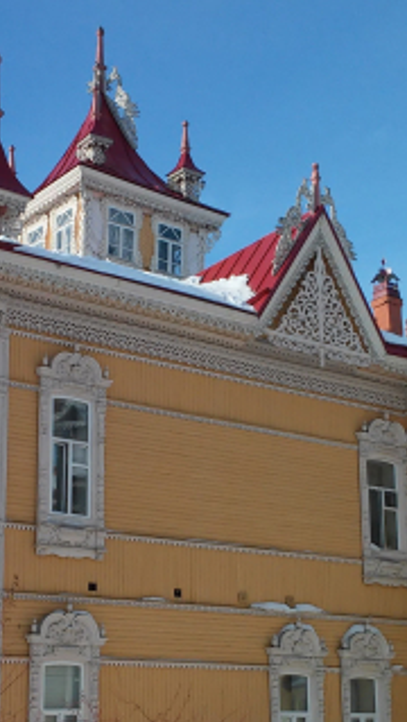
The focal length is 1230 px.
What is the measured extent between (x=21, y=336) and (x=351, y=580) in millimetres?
7298

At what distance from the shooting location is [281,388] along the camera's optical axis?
20.6 m

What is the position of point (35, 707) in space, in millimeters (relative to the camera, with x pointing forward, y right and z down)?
(16071, -2236, 4598)

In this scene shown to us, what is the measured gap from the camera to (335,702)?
19.7m

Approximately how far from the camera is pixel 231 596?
742 inches

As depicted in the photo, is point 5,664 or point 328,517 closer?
point 5,664

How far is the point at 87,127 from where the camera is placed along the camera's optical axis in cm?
2790

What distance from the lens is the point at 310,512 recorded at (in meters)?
20.5

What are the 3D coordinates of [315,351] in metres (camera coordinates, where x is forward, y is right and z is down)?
(20.98, 1.89, -0.15)

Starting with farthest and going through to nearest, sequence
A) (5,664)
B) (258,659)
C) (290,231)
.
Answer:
(290,231)
(258,659)
(5,664)

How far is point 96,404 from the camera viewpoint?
17.8 metres

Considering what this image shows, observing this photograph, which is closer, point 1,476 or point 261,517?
point 1,476

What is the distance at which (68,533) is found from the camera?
55.6 feet

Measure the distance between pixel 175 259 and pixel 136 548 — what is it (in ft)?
35.3

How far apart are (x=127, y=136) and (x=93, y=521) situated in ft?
44.8

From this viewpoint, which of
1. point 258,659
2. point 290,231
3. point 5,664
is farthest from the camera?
point 290,231

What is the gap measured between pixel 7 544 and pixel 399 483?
835 cm

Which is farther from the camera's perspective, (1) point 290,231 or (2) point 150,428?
(1) point 290,231

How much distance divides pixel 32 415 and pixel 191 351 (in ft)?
10.8

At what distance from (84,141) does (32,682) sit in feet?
46.9

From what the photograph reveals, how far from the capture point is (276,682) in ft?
62.2

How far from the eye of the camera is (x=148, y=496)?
1818 cm

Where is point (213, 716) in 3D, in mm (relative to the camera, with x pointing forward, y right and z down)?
(18049, 155, 5270)
